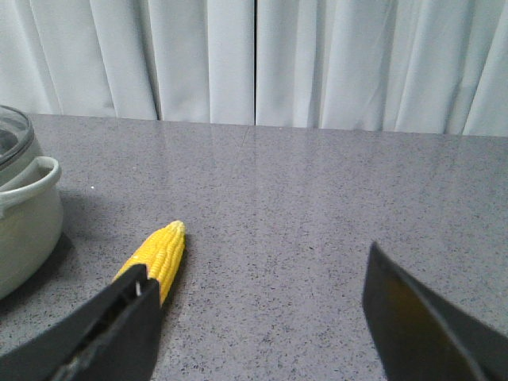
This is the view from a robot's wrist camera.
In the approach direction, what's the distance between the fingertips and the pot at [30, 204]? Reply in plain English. Moving straight along its axis, the tool tip reaches the level of the pot at [30, 204] after 23.6 cm.
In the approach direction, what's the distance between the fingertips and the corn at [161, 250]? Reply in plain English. Moving straight along its axis, the tool tip reaches the level of the corn at [161, 250] after 24.0 cm.
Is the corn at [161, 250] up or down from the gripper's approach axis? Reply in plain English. For pointing at the corn at [161, 250], the required vertical shift in gripper coordinates is down.
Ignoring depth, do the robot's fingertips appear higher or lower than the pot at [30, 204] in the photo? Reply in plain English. The robot's fingertips are lower in the photo.
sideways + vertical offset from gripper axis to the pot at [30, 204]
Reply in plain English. The in-plane displacement from the gripper axis to the pot at [30, 204] amounts to 21.0 cm to the left and 7.8 cm down.
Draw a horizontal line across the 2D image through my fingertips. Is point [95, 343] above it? No.
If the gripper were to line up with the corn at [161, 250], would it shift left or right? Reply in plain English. The side of the gripper that the corn at [161, 250] is on is the left.
